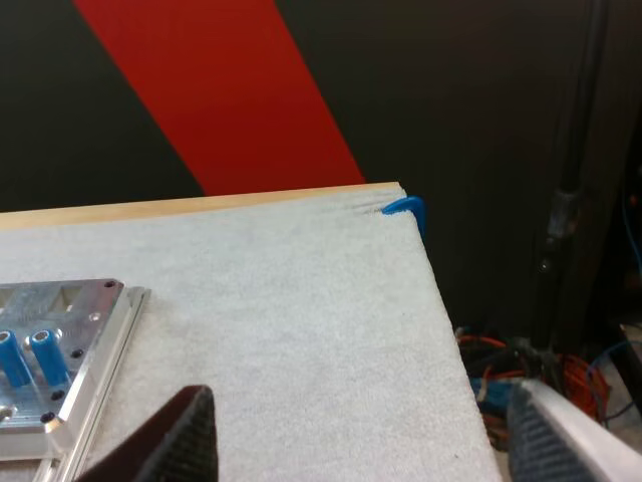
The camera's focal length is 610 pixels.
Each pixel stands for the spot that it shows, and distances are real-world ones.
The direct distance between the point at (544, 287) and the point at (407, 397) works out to twenty-four inches.
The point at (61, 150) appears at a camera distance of forty-three inches.
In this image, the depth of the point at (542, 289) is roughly forty-two inches.
